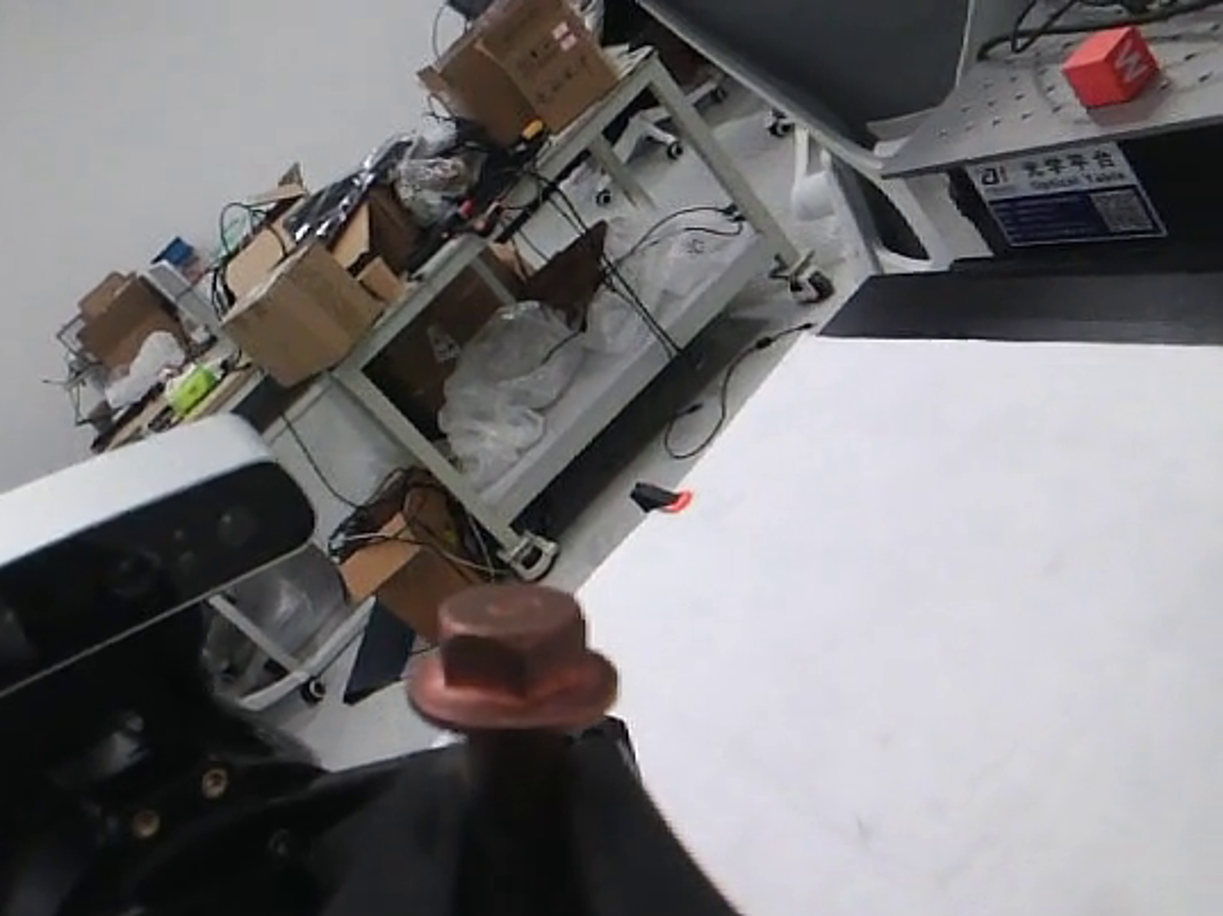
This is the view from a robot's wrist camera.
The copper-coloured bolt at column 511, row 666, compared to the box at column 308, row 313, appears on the right side in the image.
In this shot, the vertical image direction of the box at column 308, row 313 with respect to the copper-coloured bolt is up.
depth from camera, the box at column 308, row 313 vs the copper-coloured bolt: farther
